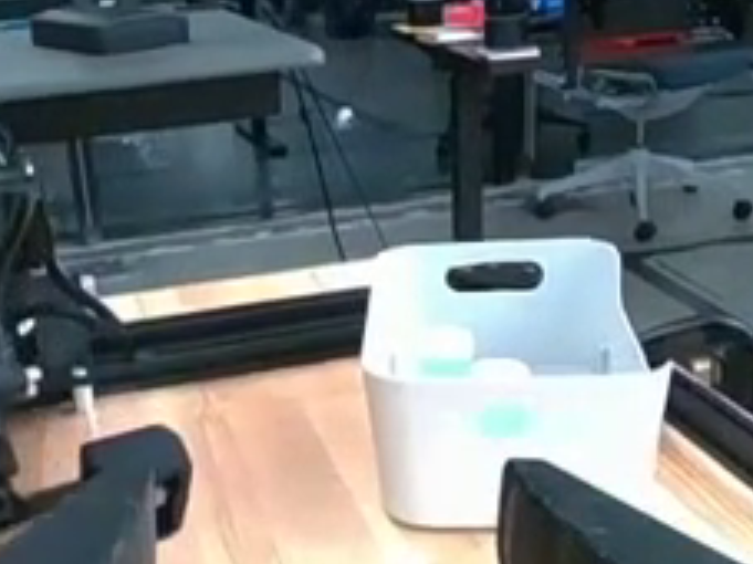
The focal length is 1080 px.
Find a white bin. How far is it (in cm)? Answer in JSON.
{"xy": [472, 416], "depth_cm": 48.1}
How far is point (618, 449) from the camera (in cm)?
47.8
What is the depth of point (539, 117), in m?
3.57
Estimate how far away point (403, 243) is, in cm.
345.2
